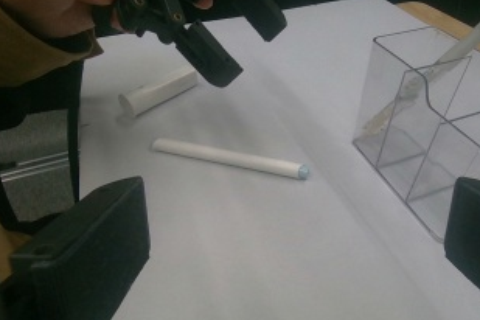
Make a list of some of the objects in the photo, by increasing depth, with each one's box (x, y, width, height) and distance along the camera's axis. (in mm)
white cylindrical tube: [152, 138, 157, 42]; 283 mm
white cylindrical tube: [118, 67, 79, 51]; 344 mm

